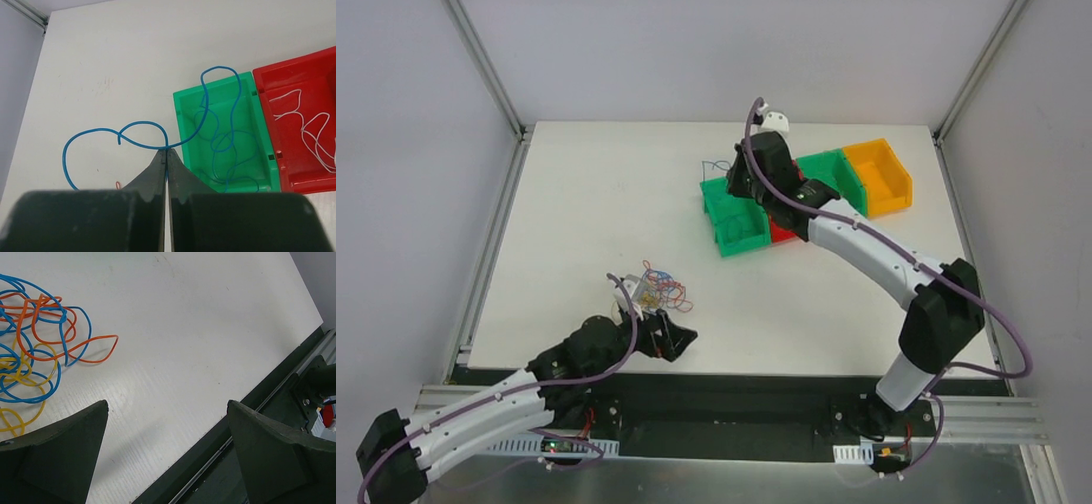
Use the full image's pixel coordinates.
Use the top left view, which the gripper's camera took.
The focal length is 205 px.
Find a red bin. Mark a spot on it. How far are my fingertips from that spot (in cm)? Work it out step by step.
Where the fingertips would meet: at (167, 153), depth ≈ 14.9 cm
Red bin: at (294, 163), depth ≈ 31.1 cm
Forward = object depth - fingertip depth = 31.1 - 14.9 = 16.2 cm
Right of the fingertips ≈ 19.4 cm
Down from the fingertips ≈ 3.5 cm
Distance = √(forward² + right² + down²) = √(16.2² + 19.4² + 3.5²) = 25.5 cm
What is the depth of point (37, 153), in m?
0.517
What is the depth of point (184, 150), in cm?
29.8
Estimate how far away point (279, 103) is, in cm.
33.3
